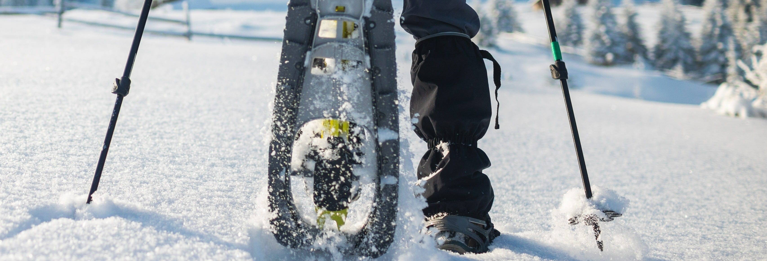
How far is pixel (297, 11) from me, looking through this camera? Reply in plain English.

The depth is 32.6 inches.

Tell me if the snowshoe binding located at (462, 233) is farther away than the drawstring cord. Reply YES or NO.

NO

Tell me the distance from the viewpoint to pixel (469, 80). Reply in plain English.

37.4 inches or so.

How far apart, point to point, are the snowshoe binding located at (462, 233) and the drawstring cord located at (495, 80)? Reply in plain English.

About 13.3 inches, straight-line.

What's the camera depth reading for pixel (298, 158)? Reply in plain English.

About 34.5 inches from the camera.

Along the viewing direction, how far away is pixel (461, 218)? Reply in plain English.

It's about 36.7 inches away.

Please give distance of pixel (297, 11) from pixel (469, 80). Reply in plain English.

approx 13.3 inches

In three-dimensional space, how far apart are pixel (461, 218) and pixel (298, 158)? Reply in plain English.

Somewhere around 12.3 inches.

